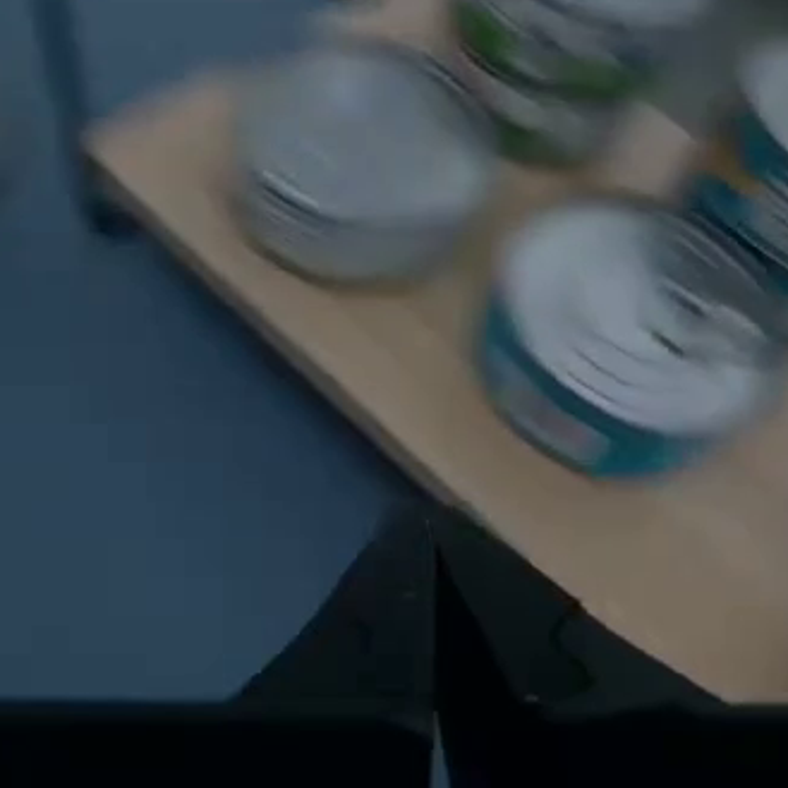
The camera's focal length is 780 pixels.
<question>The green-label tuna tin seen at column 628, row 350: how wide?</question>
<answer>Something like 8.7 cm.</answer>
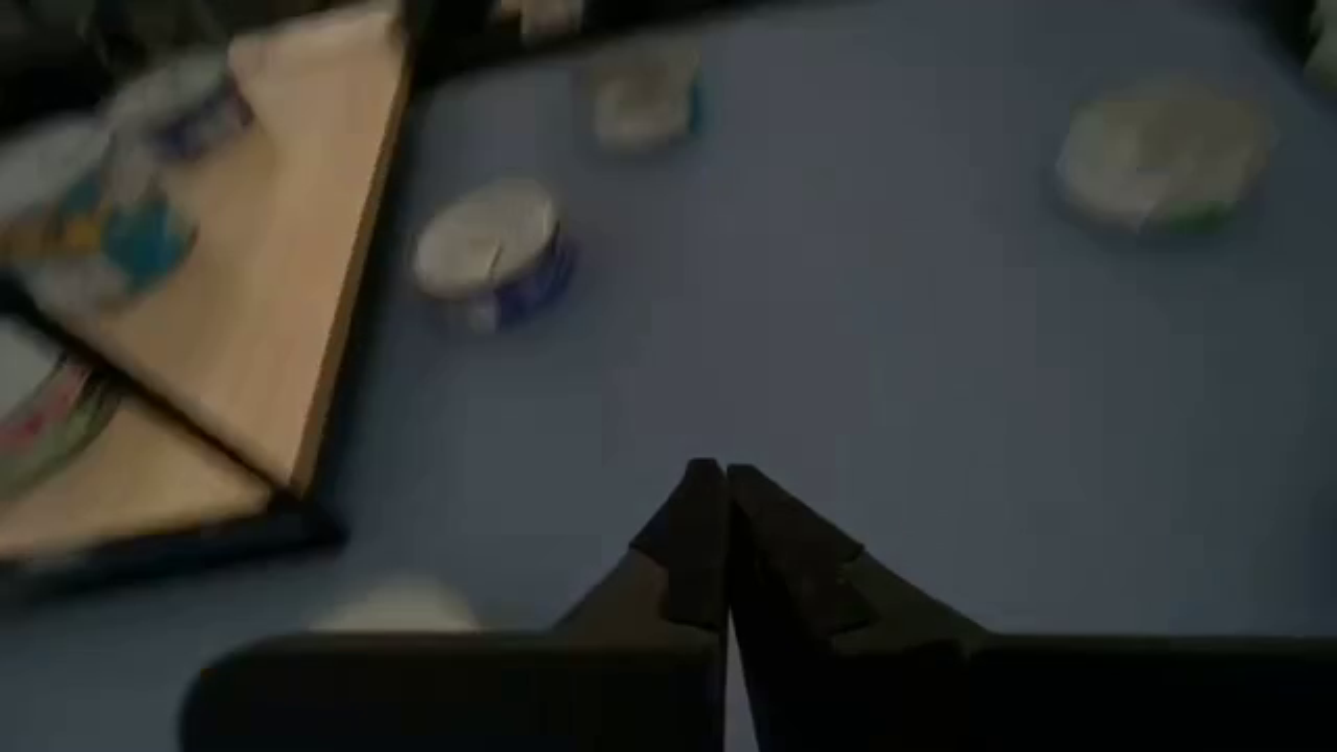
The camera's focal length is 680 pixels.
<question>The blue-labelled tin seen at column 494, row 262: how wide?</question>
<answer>Something like 7.4 cm.</answer>
